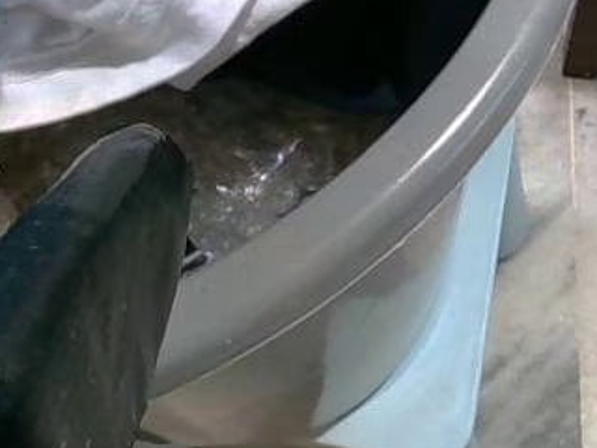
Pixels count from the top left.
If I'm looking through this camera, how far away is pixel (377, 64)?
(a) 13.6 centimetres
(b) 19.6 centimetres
(b) 19.6 centimetres
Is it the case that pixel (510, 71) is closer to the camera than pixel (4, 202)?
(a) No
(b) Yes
(b) Yes
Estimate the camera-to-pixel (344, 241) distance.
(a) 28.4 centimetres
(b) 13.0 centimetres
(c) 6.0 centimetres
(b) 13.0 centimetres
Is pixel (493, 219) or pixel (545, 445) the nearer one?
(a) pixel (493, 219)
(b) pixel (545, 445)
(a) pixel (493, 219)
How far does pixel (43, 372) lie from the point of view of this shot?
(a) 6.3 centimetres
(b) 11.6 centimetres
(a) 6.3 centimetres
